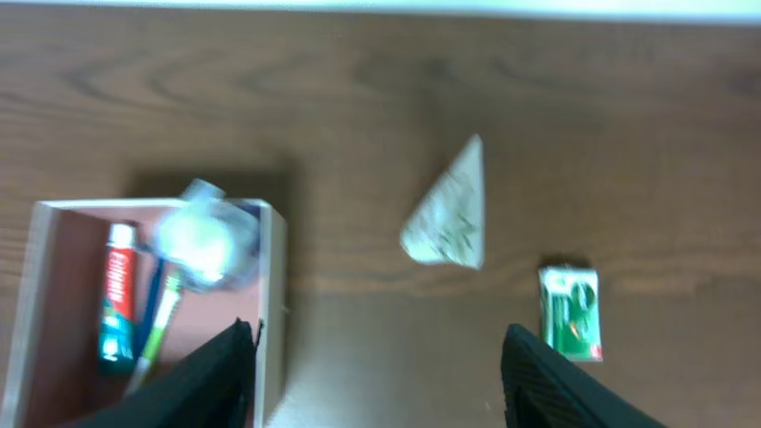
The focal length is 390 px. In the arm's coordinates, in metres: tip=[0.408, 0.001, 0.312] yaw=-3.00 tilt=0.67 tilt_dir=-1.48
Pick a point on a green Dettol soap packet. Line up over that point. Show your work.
Green Dettol soap packet: at (568, 283)
Spot straight below the gripper: (365, 319)
Error right in the picture ≈ 0.207 m
Error up in the picture ≈ 0.036 m
Picture right, in the arm's axes = (cos(yaw), sin(yaw)) = (cos(-3.00), sin(-3.00)) = (-0.990, -0.141)
Picture up, in the arm's axes = (-sin(yaw), cos(yaw)) = (0.141, -0.990)
Move = error right × picture right + error up × picture up = 0.207 × (-0.990, -0.141) + 0.036 × (0.141, -0.990) = (-0.200, -0.065) m
Target = tip + move = (0.408, 0.001) + (-0.200, -0.065) = (0.208, -0.064) m
Length of the move = √((-0.200)² + (-0.065)²) = 0.210 m
Lined up before moving (within 0.02 m)? 0.210 ≥ 0.02, so no
